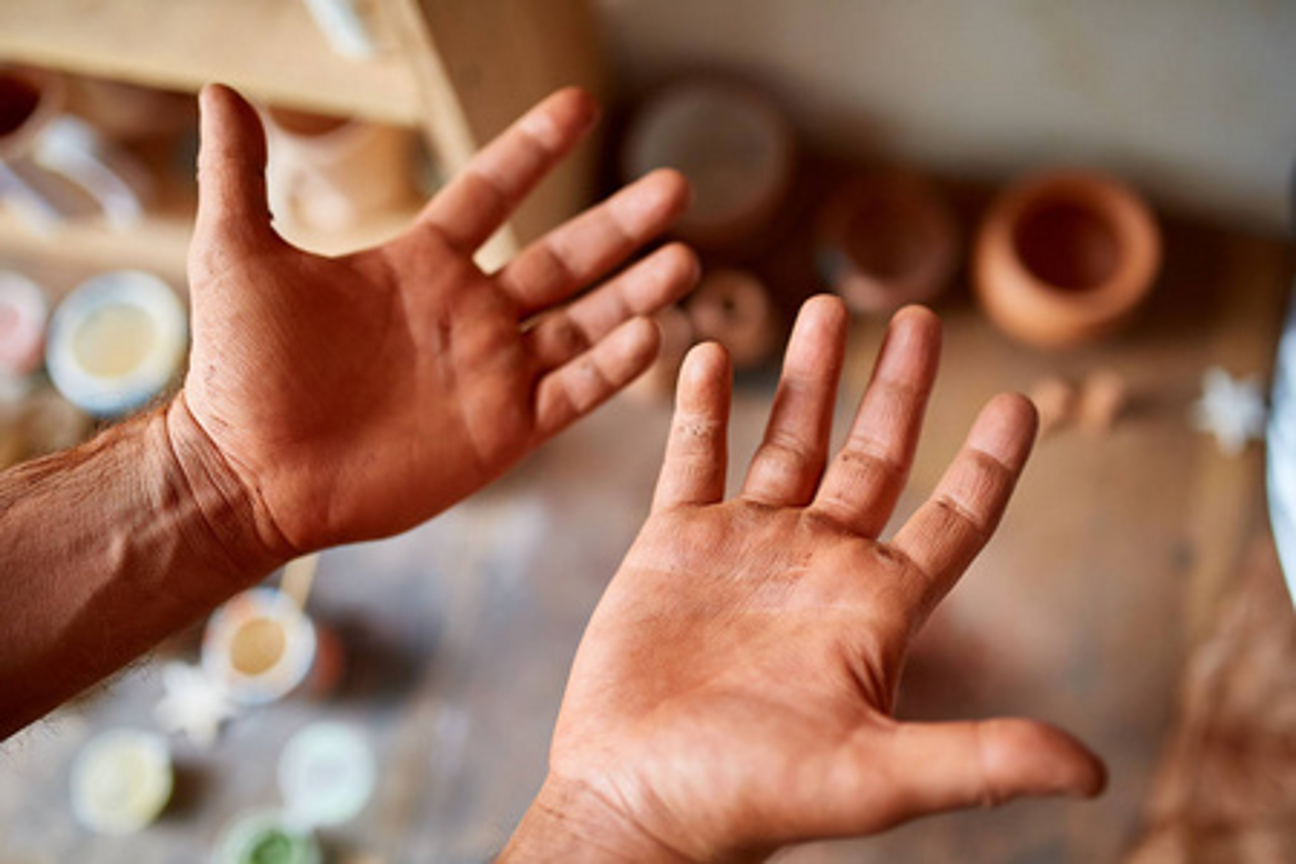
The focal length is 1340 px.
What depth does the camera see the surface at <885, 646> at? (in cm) I'd estimate 44.3cm.
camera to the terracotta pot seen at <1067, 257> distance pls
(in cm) The depth is 69.3cm.
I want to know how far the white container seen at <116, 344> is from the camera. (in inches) It's about 27.7in away.
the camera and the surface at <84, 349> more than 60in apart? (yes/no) no
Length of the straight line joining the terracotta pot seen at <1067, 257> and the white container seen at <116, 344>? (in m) That's roughly 0.498m.
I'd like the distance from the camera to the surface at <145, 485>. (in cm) Its depth is about 50.6cm.
